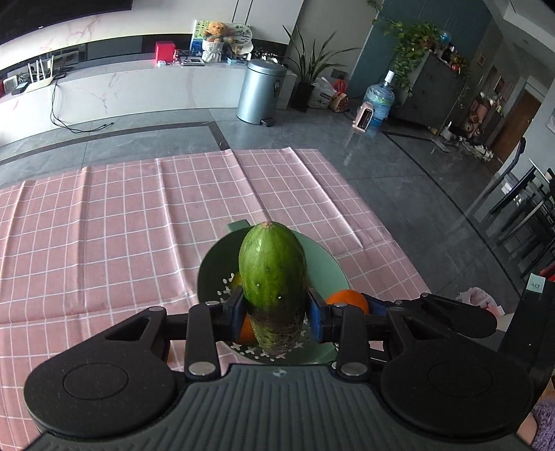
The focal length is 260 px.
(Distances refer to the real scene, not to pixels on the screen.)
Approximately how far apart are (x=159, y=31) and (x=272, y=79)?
84.9cm

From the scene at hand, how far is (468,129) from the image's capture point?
3.483m

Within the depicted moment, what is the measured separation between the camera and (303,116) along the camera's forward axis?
1837mm

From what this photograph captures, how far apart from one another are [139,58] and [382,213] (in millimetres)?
1796

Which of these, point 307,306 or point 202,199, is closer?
point 307,306

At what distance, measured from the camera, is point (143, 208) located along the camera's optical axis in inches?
16.25

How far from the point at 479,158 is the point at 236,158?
4.765m

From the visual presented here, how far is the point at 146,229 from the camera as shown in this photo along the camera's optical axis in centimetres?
38.8

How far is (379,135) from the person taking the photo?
207.4 centimetres

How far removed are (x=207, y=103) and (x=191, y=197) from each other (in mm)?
1346

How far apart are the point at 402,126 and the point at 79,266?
122.71 inches

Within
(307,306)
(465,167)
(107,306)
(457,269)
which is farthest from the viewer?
(465,167)

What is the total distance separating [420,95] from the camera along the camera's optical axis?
2.185 metres

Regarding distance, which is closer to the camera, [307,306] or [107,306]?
[307,306]

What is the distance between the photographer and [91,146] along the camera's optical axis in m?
1.038

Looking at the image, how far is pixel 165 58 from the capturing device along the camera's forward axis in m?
1.227

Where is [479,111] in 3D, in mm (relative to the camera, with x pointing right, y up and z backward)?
(3595, 2148, -3201)

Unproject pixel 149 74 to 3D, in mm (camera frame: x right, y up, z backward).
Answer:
(-753, 917, -1168)

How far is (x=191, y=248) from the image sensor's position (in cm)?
39.0

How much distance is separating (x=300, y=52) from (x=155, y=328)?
209.9cm

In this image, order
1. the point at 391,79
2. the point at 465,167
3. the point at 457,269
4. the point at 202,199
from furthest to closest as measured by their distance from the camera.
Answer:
the point at 465,167
the point at 391,79
the point at 457,269
the point at 202,199

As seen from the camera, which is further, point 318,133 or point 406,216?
point 318,133

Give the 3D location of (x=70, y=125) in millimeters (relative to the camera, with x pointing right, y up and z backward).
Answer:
(-1277, 650, -1096)
